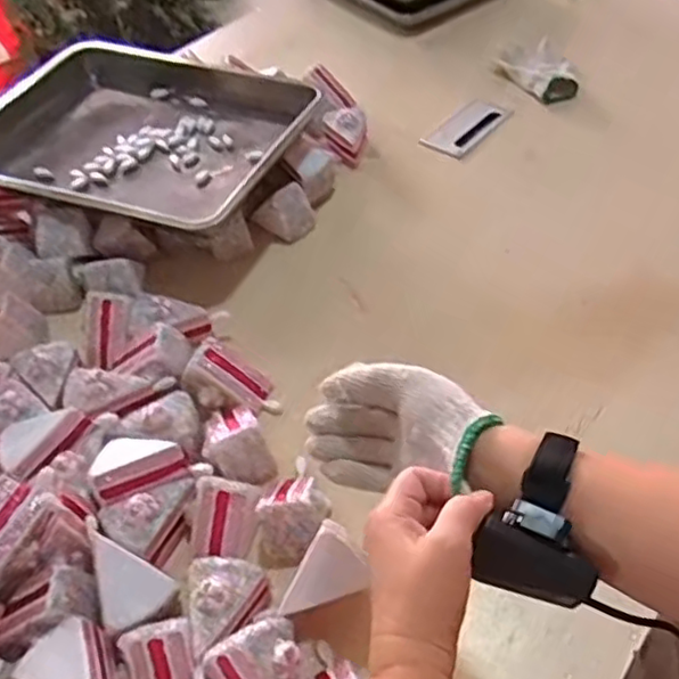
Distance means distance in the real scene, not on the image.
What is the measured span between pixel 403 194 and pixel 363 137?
107 mm

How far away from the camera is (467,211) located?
1.027 m

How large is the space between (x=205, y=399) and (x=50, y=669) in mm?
303

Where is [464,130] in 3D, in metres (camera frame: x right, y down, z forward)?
(0.205, -0.330, 1.142)

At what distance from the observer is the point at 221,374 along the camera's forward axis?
797 millimetres

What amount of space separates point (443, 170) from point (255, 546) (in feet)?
2.153

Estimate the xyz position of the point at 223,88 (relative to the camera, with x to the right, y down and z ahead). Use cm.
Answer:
(-16.1, -36.6, 110.8)

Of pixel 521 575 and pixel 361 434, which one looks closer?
pixel 521 575

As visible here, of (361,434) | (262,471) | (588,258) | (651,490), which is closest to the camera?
(651,490)

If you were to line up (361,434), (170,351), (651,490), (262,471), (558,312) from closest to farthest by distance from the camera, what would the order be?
(651,490)
(361,434)
(262,471)
(170,351)
(558,312)

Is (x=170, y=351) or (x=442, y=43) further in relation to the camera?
(x=442, y=43)

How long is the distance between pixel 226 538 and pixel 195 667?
116 millimetres

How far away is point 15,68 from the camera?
2.560m

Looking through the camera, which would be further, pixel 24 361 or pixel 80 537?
pixel 24 361

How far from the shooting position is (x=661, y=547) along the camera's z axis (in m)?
0.364

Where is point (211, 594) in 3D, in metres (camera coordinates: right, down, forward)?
(-0.104, 0.217, 0.612)

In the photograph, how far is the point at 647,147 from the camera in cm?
107.2

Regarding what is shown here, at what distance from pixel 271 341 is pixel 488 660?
46.1cm

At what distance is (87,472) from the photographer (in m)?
0.722

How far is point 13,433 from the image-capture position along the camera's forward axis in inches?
30.20

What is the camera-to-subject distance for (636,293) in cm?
101.4

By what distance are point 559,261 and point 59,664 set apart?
77.6 centimetres

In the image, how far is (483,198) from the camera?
1.043 m
